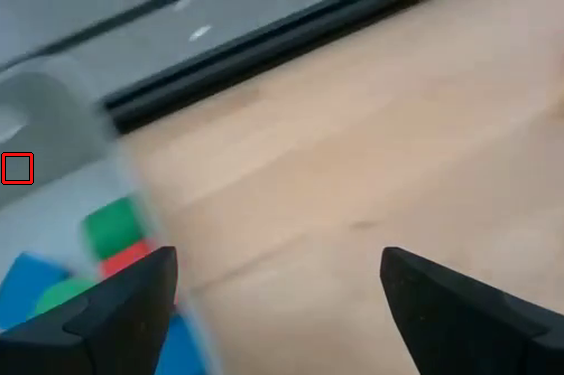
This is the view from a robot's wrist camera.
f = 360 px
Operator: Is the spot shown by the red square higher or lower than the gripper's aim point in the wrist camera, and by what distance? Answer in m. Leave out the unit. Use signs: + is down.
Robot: -0.004
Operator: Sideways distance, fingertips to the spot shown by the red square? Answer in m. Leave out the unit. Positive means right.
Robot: -0.143
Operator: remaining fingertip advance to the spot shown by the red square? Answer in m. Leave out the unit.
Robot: 0.108
